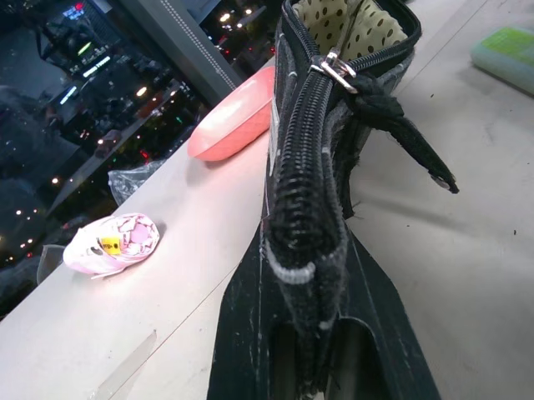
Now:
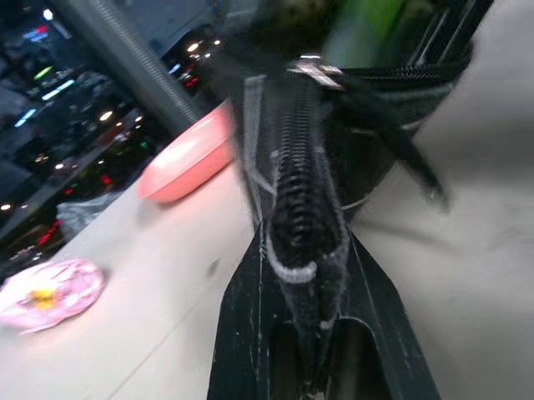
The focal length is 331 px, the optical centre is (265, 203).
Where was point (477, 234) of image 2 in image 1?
out of view
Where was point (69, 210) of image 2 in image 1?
[118, 177]
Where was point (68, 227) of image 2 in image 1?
[118, 193]
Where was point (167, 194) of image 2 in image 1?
[215, 153]
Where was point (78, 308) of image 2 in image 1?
[140, 256]
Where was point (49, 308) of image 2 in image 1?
[117, 254]
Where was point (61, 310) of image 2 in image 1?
[126, 257]
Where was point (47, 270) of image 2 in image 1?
[113, 221]
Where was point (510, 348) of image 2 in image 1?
out of view
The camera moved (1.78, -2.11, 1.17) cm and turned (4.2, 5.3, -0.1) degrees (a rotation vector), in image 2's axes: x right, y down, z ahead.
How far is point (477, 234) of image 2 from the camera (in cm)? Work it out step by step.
Same point in image 1: out of view, so can't triangulate
Depth ≈ 13.2 cm
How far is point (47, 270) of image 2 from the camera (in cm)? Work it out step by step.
Same point in image 1: (113, 221)
Lens distortion: small
Corrected for the turn = (113, 221) rotated by (-4.2, -5.3, 0.1) degrees = (73, 247)
Parallax in x = 73 − 47 = 26 px
Pixels from centre = 73 − 265 = -192 px
Depth = (focal length × move right − pixels from centre × move ahead) / parallax = (331 × 1.78 − (-192) × 1.17) / 26 = (589.18 − (-224.64)) / 26 = 813.82 / 26 = 31.3 cm
